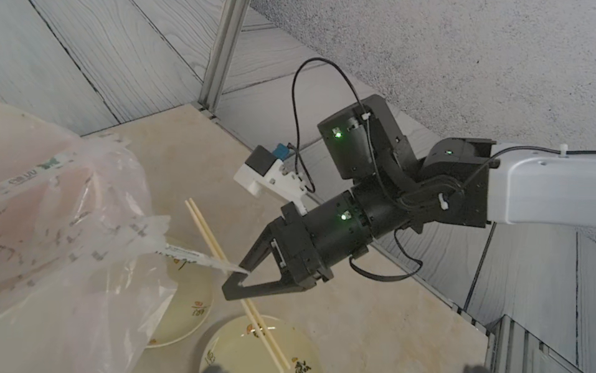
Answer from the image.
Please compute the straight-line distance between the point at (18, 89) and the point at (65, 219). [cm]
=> 37.6cm
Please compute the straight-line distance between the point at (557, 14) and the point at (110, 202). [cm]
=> 60.0cm
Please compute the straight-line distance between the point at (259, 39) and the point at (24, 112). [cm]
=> 54.4cm
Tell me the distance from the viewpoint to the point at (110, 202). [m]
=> 0.295m
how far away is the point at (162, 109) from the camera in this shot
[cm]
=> 81.9cm
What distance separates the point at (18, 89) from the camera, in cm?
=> 55.8cm
